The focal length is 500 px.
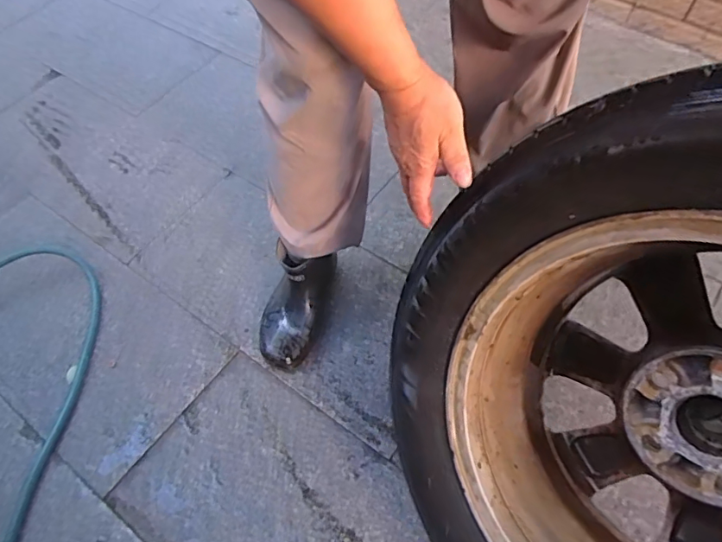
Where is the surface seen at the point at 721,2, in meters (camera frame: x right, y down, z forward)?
(0.772, -0.580, 1.210)

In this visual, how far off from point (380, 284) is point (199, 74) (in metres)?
0.77

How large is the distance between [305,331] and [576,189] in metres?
0.48

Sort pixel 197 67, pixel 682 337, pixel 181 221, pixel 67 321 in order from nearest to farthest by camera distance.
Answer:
pixel 682 337
pixel 67 321
pixel 181 221
pixel 197 67

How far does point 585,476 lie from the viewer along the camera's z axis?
620 mm

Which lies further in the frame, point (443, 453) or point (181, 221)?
point (181, 221)

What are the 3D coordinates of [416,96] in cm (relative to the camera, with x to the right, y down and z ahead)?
(4.7, -15.7, 47.0)

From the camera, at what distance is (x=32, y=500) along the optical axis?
0.67m

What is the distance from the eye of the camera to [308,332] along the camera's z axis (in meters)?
0.82

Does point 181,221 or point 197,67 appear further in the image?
point 197,67

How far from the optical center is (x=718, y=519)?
1.760 ft

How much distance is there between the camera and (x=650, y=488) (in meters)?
0.75

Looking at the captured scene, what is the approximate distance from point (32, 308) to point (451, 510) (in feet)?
2.54

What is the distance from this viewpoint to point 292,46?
18.74 inches

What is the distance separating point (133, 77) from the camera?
4.170ft

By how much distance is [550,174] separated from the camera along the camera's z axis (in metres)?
0.46

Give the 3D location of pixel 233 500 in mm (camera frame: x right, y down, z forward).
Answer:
(-187, 334, 701)

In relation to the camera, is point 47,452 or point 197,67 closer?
point 47,452

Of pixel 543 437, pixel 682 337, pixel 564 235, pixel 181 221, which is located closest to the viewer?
pixel 564 235

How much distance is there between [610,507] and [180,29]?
1.46 meters

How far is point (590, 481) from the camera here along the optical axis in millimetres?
618

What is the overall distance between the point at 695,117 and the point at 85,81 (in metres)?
1.34

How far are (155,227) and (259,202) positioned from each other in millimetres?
216
